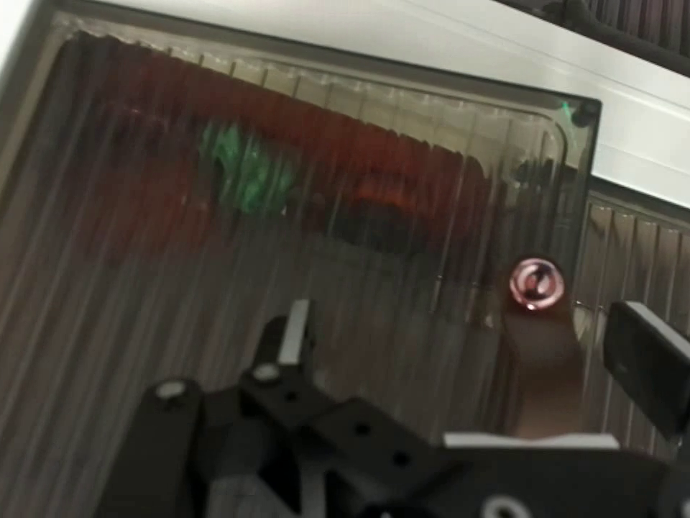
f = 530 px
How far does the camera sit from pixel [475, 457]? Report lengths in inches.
3.3 inches.

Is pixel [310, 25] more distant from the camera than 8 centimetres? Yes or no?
Yes.

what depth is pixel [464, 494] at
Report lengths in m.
0.074 metres.

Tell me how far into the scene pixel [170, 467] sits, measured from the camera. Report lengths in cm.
8.8 centimetres.

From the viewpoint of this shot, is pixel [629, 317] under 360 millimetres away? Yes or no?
Yes.

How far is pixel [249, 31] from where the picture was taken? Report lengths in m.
0.207 metres.

